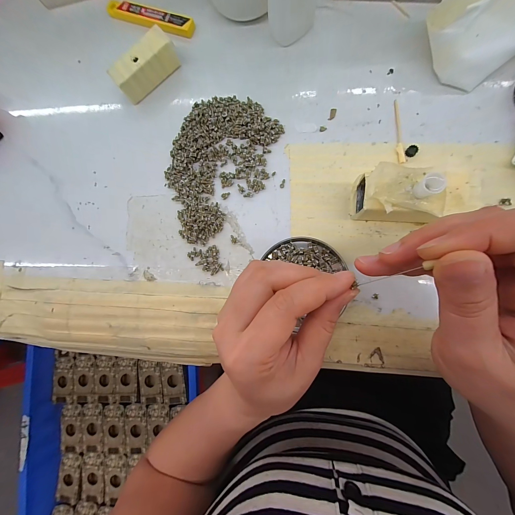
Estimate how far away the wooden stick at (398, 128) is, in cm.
20.8
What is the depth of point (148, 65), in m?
0.222
